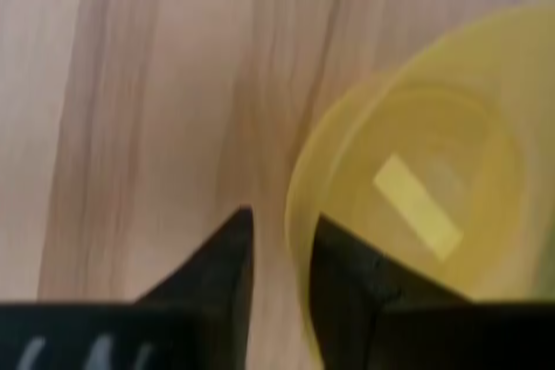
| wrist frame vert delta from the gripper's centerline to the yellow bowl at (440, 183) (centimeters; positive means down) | -0.3 |
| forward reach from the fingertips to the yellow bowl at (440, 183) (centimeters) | 2.6 |
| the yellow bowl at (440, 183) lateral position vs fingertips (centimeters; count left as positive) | -5.9 |
